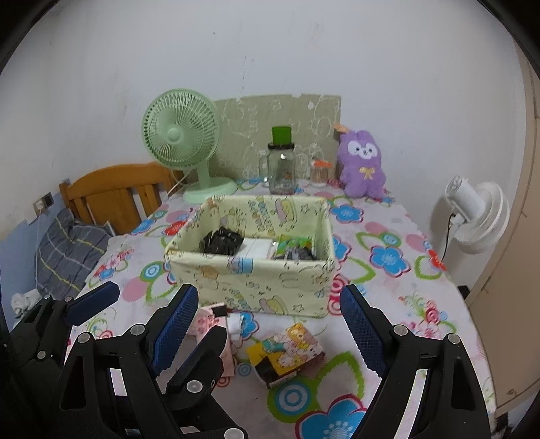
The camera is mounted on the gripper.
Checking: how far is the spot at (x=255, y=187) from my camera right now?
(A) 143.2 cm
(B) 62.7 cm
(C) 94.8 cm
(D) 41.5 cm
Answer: (B)
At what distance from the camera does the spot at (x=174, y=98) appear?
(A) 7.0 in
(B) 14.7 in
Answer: (B)
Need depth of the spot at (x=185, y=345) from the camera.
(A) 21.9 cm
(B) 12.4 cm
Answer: (A)
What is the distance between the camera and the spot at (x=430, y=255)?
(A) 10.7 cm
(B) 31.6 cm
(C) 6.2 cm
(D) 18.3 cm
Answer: (B)
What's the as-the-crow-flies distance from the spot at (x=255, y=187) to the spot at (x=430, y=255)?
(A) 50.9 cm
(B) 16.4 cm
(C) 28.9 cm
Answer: (A)
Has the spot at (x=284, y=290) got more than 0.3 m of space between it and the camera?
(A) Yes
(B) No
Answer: (B)
